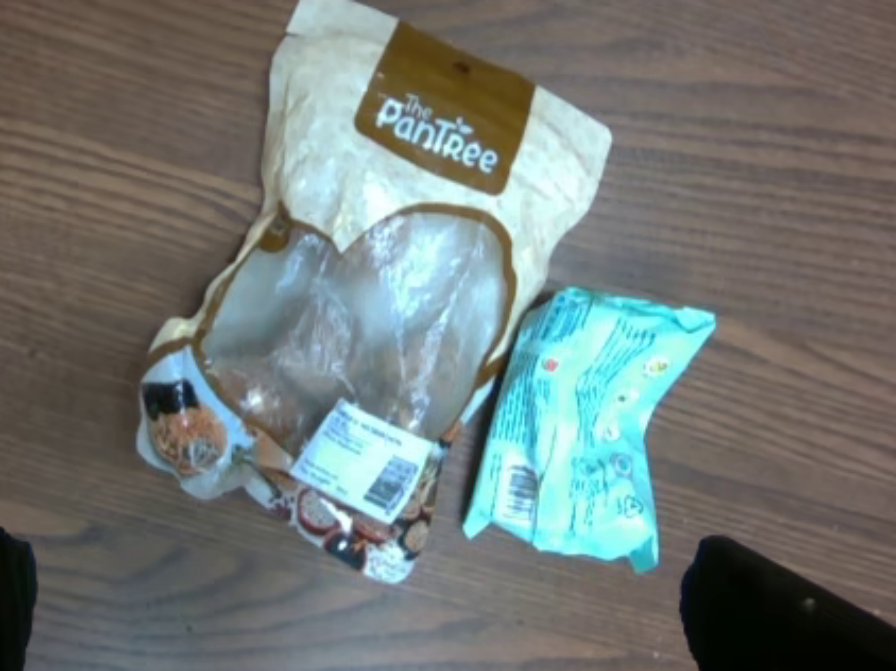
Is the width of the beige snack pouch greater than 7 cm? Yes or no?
Yes.
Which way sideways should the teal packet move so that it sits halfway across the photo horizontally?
left
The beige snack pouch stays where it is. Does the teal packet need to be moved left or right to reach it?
left
